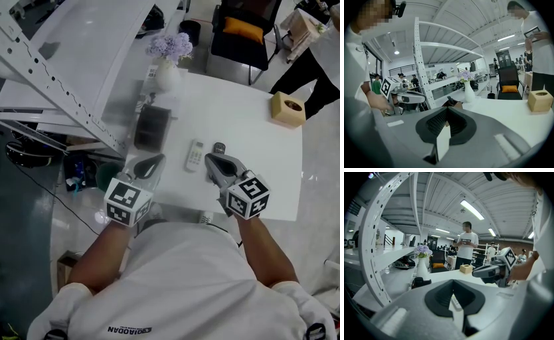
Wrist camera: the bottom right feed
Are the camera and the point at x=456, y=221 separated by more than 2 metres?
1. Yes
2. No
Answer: 1
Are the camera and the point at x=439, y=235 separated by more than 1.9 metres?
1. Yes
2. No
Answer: 1
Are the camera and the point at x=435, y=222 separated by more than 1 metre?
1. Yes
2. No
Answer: 1
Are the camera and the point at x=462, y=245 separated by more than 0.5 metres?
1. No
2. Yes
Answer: 2
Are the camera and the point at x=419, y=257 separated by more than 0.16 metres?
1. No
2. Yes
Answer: 2
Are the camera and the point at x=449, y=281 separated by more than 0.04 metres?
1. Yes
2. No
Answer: 1
